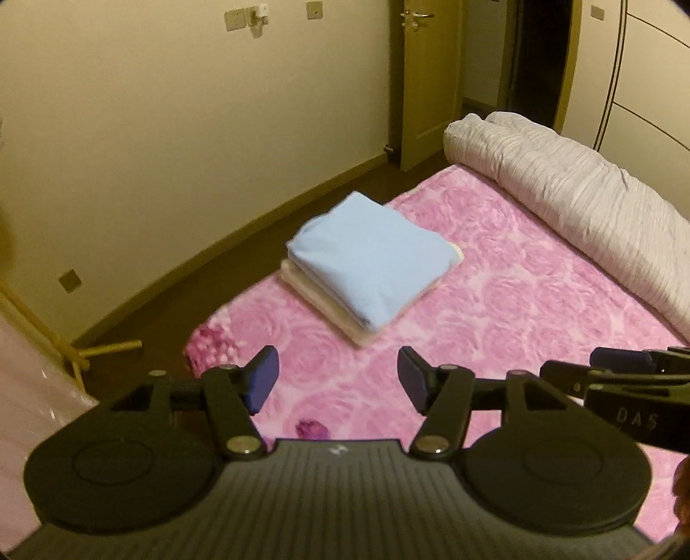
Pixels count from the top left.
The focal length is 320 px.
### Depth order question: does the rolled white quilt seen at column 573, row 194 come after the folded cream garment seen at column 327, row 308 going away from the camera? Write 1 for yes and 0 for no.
1

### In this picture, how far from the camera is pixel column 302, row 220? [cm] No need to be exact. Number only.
161

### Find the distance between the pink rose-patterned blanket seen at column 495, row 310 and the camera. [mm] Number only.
608

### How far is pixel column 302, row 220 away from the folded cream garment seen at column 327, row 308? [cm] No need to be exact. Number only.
108

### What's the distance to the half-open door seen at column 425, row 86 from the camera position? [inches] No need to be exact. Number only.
64

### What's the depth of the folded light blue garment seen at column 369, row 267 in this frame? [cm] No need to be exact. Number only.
59

